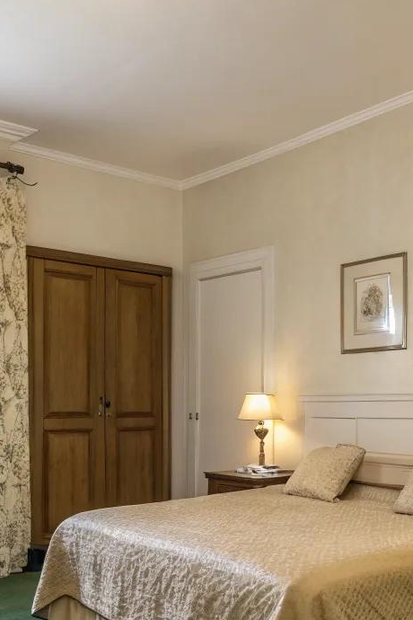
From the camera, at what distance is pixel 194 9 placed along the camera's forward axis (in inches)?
141

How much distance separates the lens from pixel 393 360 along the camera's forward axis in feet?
14.2

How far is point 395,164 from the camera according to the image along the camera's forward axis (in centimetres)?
449

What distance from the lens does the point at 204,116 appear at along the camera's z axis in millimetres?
4847

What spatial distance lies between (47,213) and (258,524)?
3.19 meters

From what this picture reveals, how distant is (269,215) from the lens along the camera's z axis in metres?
5.35

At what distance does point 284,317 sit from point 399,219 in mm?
1142

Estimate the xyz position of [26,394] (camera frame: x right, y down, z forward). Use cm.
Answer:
(-125, 61, 481)

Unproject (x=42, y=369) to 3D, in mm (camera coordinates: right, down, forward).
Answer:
(-1192, 456, 5079)

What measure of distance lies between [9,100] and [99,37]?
1062 millimetres

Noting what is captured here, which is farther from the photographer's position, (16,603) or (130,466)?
(130,466)

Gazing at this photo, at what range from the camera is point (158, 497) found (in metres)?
5.67

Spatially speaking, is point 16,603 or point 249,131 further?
point 249,131

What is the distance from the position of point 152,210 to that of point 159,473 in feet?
7.31

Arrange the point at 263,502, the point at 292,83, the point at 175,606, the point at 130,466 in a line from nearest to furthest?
the point at 175,606 → the point at 263,502 → the point at 292,83 → the point at 130,466

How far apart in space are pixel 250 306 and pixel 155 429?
4.39ft

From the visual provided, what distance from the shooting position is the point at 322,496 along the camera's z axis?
3.79 metres

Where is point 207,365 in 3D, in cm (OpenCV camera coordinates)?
(2, 48, 579)

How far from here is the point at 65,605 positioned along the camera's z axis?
324 cm

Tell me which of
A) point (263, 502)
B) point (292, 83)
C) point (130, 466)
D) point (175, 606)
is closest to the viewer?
point (175, 606)

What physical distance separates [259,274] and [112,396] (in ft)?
4.96

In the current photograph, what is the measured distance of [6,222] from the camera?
16.1 feet

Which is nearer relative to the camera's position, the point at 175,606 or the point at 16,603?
the point at 175,606
